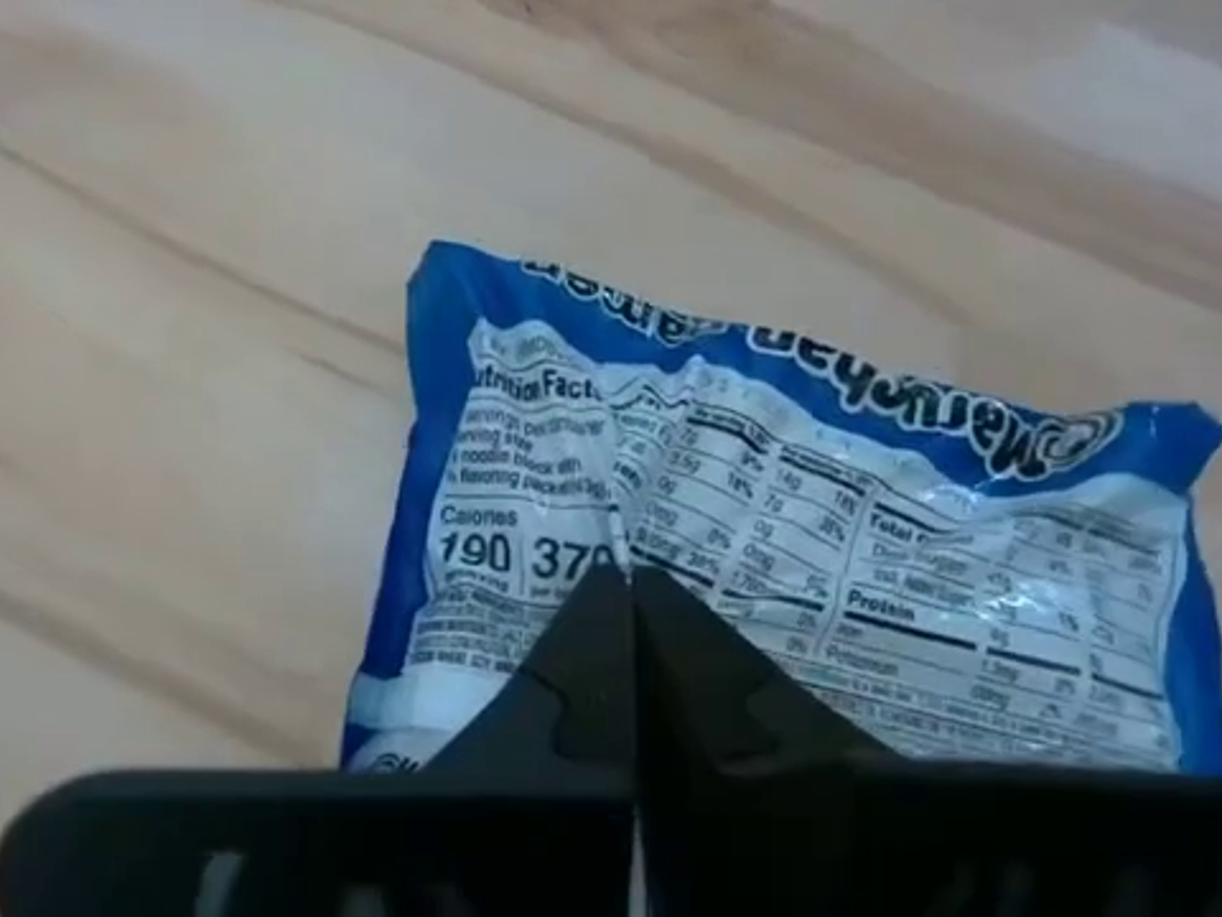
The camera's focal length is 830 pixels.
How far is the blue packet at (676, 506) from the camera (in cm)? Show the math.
True size ~ 12.3 cm
Opposite edges: (397, 505), (1189, 510)
Size in pixels = sqrt((1189 - 397)**2 + (510 - 505)**2) = 792 px
Depth = focal length * true size / size in pixels = 830 * 12.3 / 792 = 12.9 cm
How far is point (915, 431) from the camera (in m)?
0.131
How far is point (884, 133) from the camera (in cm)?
18.0
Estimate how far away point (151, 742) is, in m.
0.137
